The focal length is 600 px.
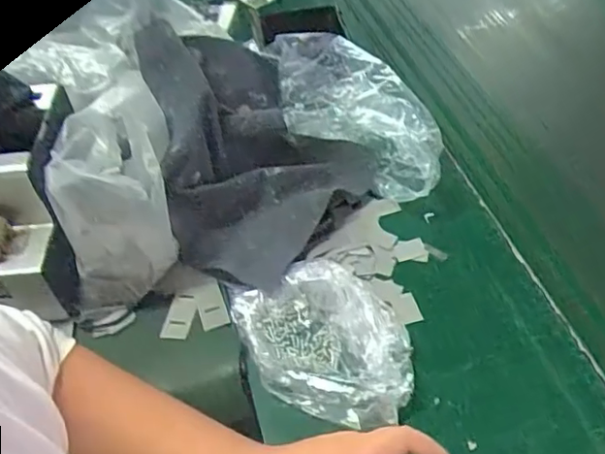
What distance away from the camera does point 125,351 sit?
0.55m

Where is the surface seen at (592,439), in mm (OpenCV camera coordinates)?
(230, 169, 474)

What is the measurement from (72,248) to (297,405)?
24.4cm

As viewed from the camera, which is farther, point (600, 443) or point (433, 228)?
point (433, 228)

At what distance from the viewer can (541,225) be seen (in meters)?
0.76

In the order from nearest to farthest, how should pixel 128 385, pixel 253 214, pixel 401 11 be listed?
pixel 128 385 < pixel 253 214 < pixel 401 11

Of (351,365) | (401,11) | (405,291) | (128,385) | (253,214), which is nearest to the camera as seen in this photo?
(128,385)

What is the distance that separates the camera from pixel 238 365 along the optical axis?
1.765 feet

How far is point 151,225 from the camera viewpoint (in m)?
0.55

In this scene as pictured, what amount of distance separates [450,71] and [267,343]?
64.8 centimetres

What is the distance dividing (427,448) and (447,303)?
7.24 inches

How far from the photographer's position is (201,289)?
582mm

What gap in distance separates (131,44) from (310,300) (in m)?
0.39

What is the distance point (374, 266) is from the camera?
60.3 cm

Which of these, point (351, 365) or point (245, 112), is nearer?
point (351, 365)

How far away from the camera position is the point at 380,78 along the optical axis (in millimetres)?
709

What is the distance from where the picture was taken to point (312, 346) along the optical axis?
1.785ft

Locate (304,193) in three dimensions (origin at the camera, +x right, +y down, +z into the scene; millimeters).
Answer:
(3, -36, 649)

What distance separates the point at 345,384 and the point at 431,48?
668mm

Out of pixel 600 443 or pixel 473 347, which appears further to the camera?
pixel 473 347

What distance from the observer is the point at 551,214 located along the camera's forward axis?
2.517ft

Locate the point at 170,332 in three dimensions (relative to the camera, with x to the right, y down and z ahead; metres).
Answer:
(-0.124, 0.098, 0.559)

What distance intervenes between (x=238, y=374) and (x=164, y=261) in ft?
0.44
